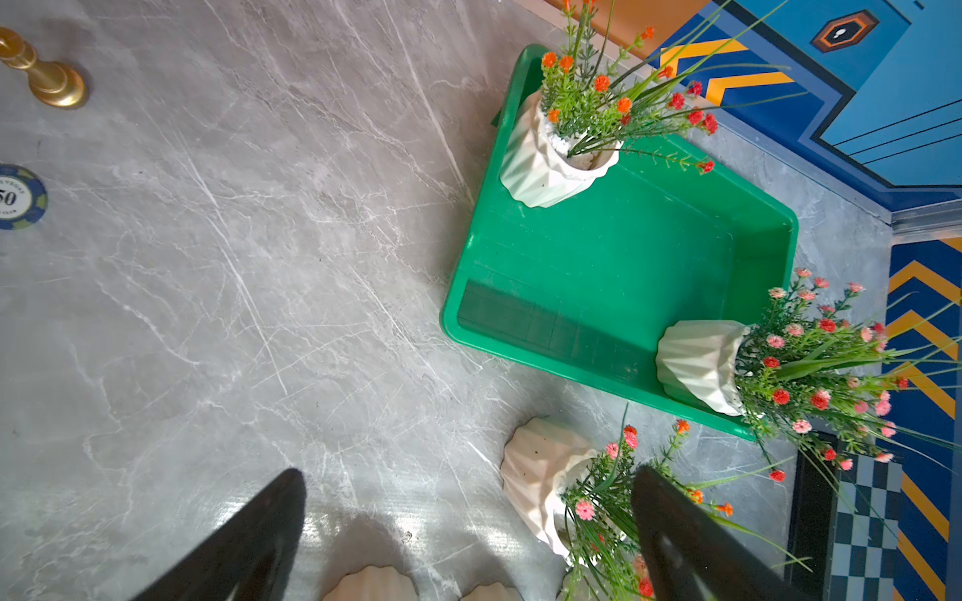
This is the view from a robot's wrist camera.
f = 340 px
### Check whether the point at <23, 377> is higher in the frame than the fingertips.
yes

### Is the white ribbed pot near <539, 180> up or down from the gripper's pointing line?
up

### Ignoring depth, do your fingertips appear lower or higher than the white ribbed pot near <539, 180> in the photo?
lower

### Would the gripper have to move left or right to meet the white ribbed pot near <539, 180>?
right

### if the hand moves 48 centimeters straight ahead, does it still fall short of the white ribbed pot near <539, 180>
no

